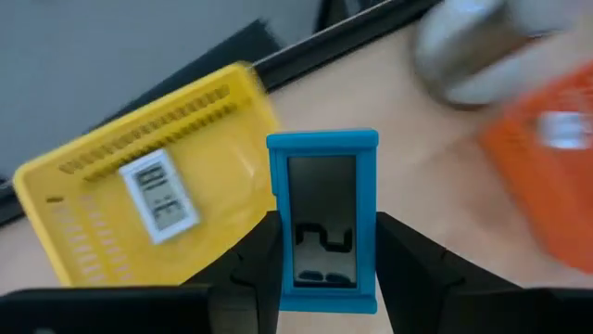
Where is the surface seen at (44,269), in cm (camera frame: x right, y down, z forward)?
(-19.0, 7.4, 22.2)

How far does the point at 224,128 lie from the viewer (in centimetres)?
24.6

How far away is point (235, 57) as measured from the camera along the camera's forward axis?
0.251 metres

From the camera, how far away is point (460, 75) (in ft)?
0.824

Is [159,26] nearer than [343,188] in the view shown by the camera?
No

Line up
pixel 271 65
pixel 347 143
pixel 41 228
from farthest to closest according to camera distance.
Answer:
pixel 271 65
pixel 41 228
pixel 347 143

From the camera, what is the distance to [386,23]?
0.259m

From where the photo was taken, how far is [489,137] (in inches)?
9.83

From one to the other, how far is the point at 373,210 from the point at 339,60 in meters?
0.200

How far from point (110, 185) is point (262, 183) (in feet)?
0.384

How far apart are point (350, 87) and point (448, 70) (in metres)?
0.083

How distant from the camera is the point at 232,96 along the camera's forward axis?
22.3 cm

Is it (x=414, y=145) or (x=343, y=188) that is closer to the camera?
(x=343, y=188)

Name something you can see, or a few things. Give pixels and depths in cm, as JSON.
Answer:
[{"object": "blue clock", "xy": [322, 218], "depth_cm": 10.1}, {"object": "yellow tray", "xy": [227, 176], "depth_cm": 24.1}]

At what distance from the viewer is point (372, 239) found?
98 mm

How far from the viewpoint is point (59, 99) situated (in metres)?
0.242

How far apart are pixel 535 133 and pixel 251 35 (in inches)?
9.66

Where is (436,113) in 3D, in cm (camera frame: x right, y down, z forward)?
(12.2, -5.1, 26.5)
